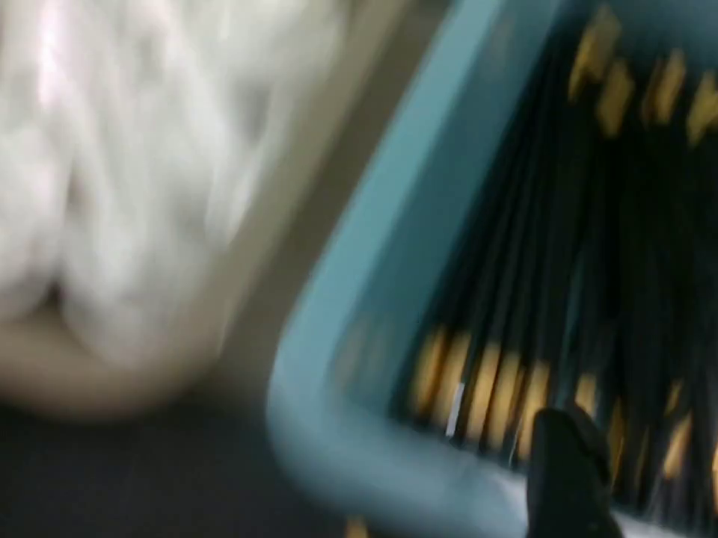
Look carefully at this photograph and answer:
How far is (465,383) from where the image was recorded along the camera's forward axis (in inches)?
10.42

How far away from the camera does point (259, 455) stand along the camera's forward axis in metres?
0.253

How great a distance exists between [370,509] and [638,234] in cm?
18.7

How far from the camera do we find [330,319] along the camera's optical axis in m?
0.202

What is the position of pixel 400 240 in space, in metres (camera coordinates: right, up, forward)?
(0.014, 0.010, 0.230)

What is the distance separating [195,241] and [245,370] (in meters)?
0.054

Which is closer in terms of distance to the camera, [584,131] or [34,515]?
[34,515]

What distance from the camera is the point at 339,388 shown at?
192 mm

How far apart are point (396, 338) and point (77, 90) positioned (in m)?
0.159

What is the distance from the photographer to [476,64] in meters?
0.259

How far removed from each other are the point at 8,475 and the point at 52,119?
0.133m

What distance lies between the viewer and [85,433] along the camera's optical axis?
0.839 feet

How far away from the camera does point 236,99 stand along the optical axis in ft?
0.984

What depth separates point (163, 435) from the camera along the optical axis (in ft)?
0.832

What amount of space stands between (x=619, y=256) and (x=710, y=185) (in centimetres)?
6.3

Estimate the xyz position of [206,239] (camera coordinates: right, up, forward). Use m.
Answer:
(-0.059, 0.011, 0.271)

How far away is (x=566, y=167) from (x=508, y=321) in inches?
3.31

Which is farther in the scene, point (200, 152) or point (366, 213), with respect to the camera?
point (200, 152)

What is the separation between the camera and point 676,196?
11.94 inches

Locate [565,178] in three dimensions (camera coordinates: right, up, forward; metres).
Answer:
(0.095, 0.042, 0.306)

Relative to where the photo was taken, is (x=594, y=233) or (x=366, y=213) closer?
(x=366, y=213)
